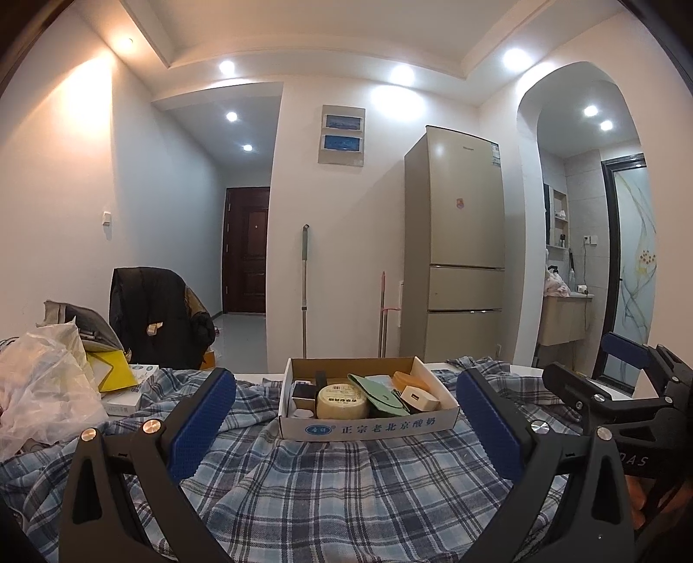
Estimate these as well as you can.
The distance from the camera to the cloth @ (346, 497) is 20 cm.
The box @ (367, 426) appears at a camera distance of 30 cm.
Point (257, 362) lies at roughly 231 cm from the camera.
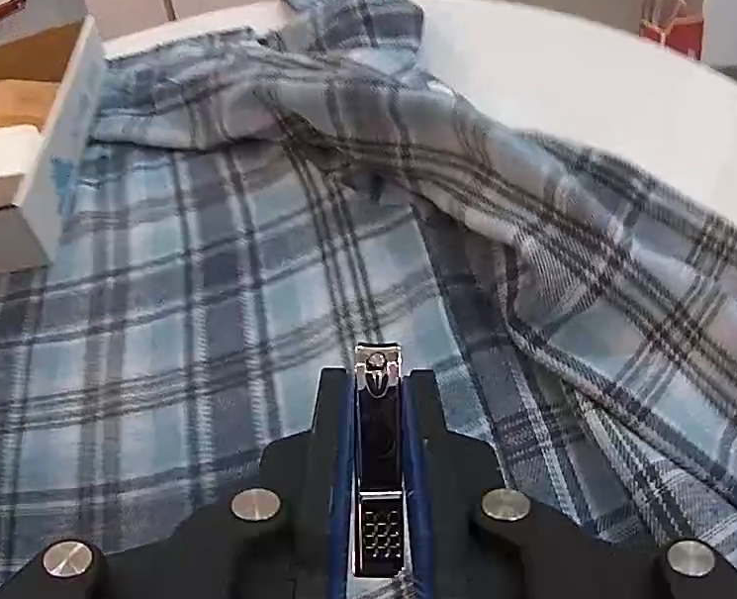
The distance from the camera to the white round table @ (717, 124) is 29 cm.
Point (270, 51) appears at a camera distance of 33 cm.
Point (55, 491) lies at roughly 19 cm from the camera.
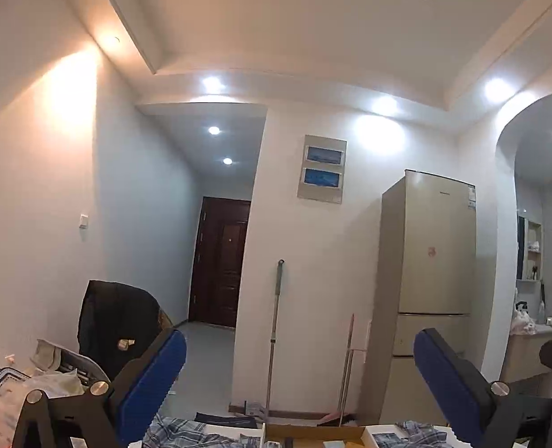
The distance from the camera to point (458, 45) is 123 cm.
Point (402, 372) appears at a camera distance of 125 cm.
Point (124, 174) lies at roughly 222 cm from the camera.
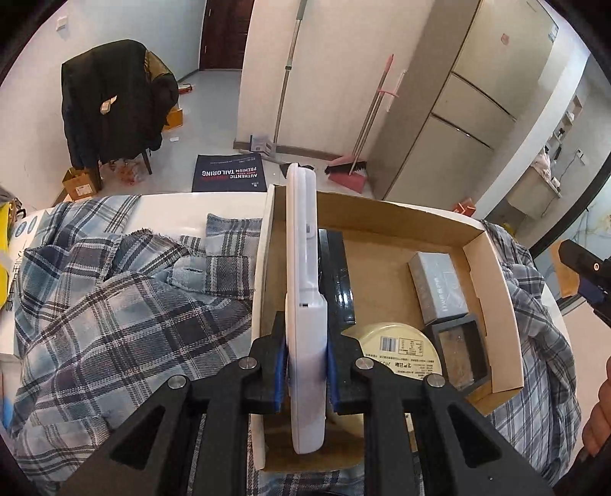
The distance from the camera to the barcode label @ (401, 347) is 11 cm.
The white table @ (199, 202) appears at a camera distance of 21 cm.
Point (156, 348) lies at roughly 12 cm from the camera.
